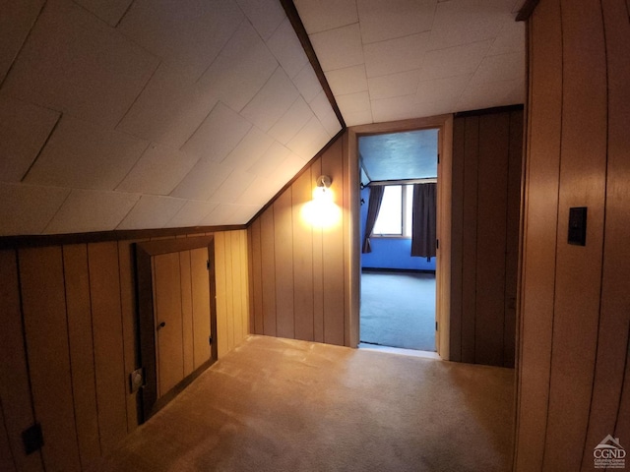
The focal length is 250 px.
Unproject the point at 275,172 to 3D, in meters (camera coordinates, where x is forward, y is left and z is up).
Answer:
(1.99, 0.32, 0.51)

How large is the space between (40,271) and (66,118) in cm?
69

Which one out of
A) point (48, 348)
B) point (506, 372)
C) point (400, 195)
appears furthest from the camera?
point (400, 195)

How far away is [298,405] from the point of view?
156 centimetres

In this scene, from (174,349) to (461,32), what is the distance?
2380 millimetres

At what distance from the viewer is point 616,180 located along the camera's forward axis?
1.97 ft

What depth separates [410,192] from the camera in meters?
6.15

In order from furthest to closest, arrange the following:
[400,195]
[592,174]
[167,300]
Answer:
[400,195] > [167,300] > [592,174]

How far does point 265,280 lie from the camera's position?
8.18ft

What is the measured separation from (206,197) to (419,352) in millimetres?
2180

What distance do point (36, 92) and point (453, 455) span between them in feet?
6.97

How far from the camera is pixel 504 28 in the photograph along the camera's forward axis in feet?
3.54

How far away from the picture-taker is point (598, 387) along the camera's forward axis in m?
0.66

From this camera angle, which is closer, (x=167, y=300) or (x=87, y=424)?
(x=87, y=424)

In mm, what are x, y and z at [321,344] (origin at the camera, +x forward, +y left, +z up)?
(2332, -60, -1022)

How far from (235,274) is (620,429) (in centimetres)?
230

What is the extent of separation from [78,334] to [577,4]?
2249mm

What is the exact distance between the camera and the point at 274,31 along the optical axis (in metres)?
1.00

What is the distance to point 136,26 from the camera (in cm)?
70

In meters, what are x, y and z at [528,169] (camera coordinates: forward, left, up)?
(1.02, -0.87, 0.27)

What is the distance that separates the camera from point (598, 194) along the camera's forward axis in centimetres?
66

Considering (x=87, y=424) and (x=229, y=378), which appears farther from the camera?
(x=229, y=378)

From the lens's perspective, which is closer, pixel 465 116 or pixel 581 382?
pixel 581 382
